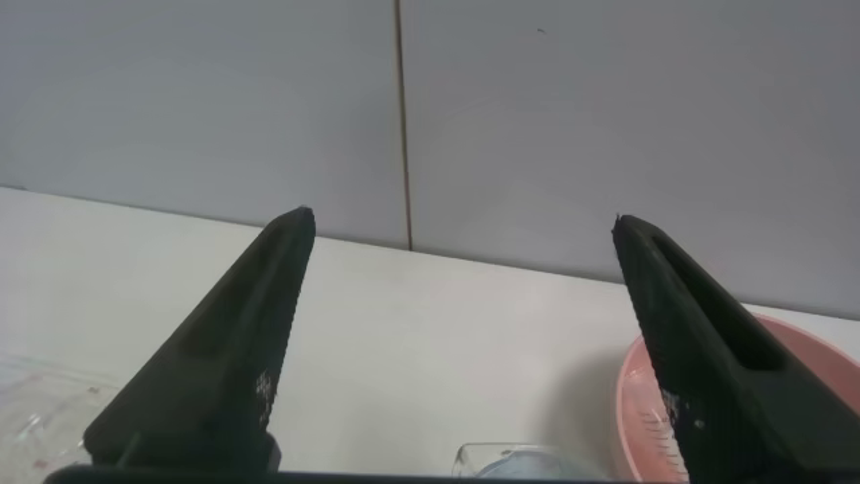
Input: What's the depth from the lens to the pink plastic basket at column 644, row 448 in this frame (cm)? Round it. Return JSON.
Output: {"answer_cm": 26}
